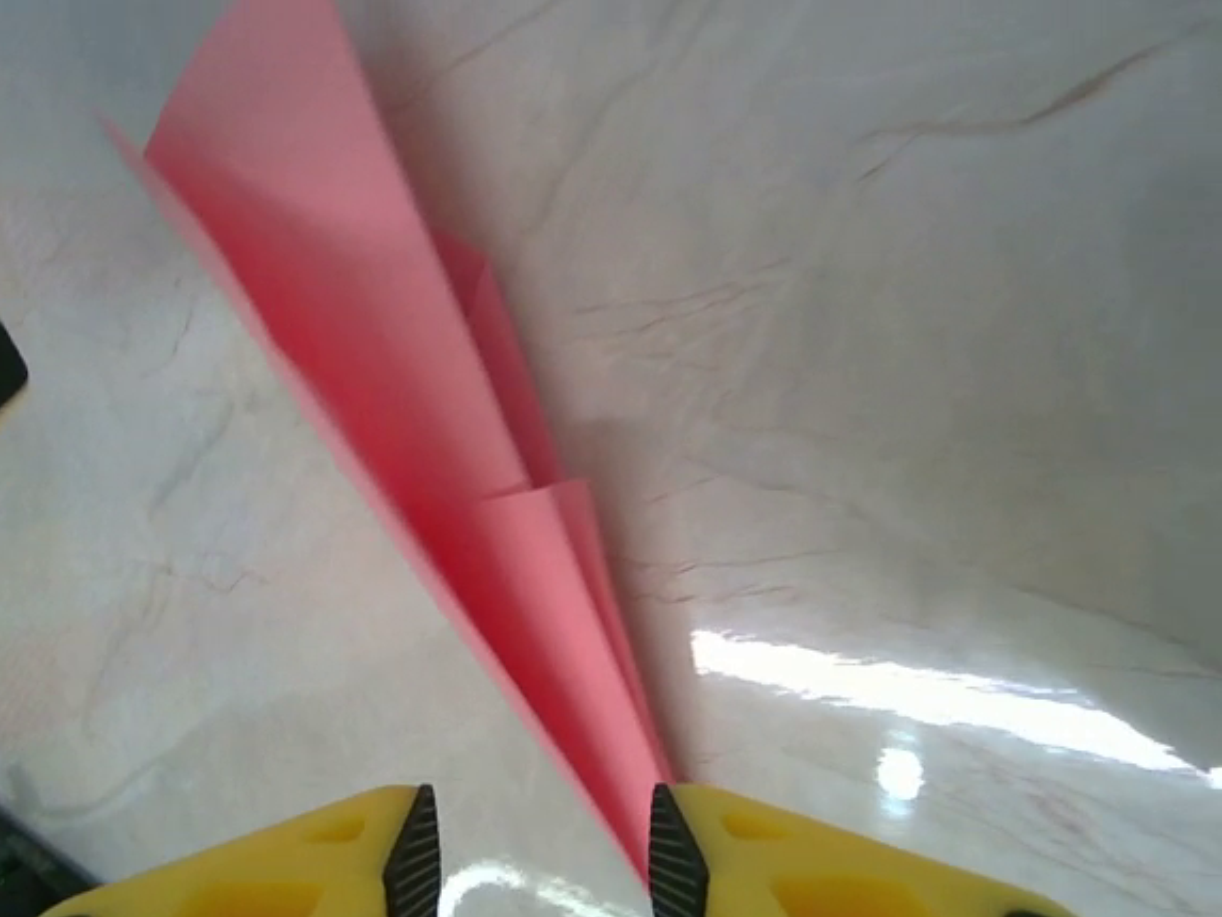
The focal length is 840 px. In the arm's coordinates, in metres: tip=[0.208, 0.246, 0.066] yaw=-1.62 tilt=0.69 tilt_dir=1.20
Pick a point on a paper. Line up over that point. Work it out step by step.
Paper: at (271, 167)
Where the gripper would land: (761, 652)
Error right in the image ≈ -0.103 m
Error up in the image ≈ 0.082 m
Image right, in the arm's axes = (cos(yaw), sin(yaw)) = (cos(-1.62), sin(-1.62)) = (-0.049, -0.999)
Image up, in the arm's axes = (-sin(yaw), cos(yaw)) = (0.999, -0.049)
Move = error right × image right + error up × image up = -0.103 × (-0.049, -0.999) + 0.082 × (0.999, -0.049) = (0.087, 0.099) m
Goal = tip + move = (0.208, 0.246) + (0.087, 0.099) = (0.295, 0.345) m
Distance to move = √(0.087² + 0.099²) = 0.132 m
Lined up to begin with (within 0.02 m)? 0.132 ≥ 0.02, so no
